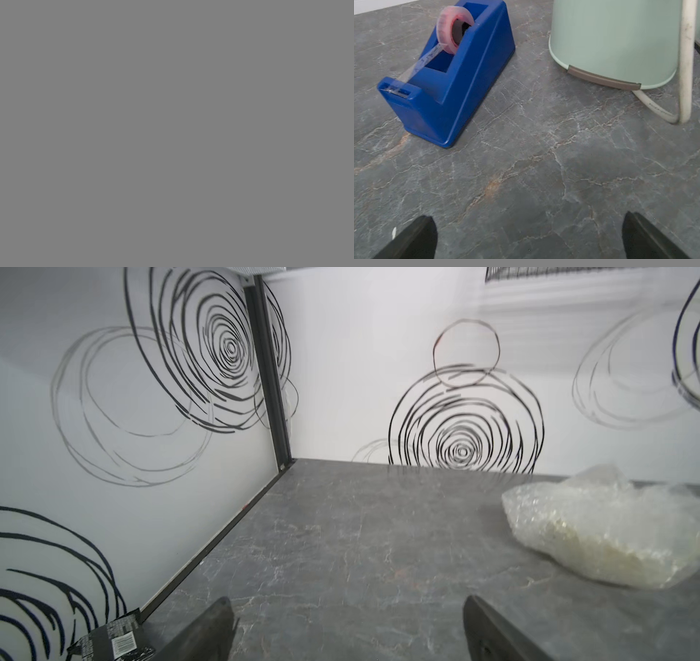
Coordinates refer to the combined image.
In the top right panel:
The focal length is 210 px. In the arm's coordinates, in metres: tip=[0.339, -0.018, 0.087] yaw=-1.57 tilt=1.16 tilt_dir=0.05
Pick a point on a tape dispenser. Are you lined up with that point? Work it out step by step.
Tape dispenser: at (448, 72)
Where the gripper would land if lowered straight down: (542, 251)
Offset right in the image ≈ -0.081 m
Offset up in the image ≈ 0.127 m
Image right, in the arm's axes = (cos(yaw), sin(yaw)) = (cos(-1.57), sin(-1.57)) = (0.001, -1.000)
Image up, in the arm's axes = (-sin(yaw), cos(yaw)) = (1.000, 0.001)
Move = offset right × image right + offset up × image up = -0.081 × (0.001, -1.000) + 0.127 × (1.000, 0.001) = (0.127, 0.081) m
New position = tip + move = (0.339, -0.018) + (0.127, 0.081) = (0.466, 0.063) m
Distance to move = √(0.127² + 0.081²) = 0.151 m
Lined up (within 0.02 m)? 0.151 ≥ 0.02, so no
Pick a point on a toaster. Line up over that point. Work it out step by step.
Toaster: at (618, 0)
Where the gripper would land if lowered straight down: (542, 251)
Offset right in the image ≈ 0.068 m
Offset up in the image ≈ 0.134 m
Image right, in the arm's axes = (cos(yaw), sin(yaw)) = (cos(-1.57), sin(-1.57)) = (0.001, -1.000)
Image up, in the arm's axes = (-sin(yaw), cos(yaw)) = (1.000, 0.001)
Move = offset right × image right + offset up × image up = 0.068 × (0.001, -1.000) + 0.134 × (1.000, 0.001) = (0.134, -0.068) m
New position = tip + move = (0.339, -0.018) + (0.134, -0.068) = (0.473, -0.086) m
Distance to move = √(0.134² + (-0.068)²) = 0.150 m
Already lined up (within 0.02 m)? 0.150 ≥ 0.02, so no
